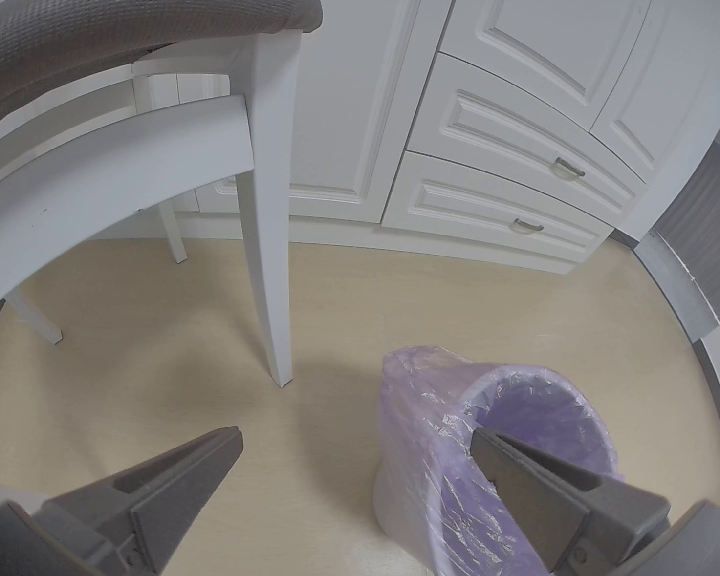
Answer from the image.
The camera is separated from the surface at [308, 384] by 15.5 inches.
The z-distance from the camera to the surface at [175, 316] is 16.2 inches.
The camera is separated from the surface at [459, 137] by 16.6 inches.
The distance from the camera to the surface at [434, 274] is 25.0 inches.
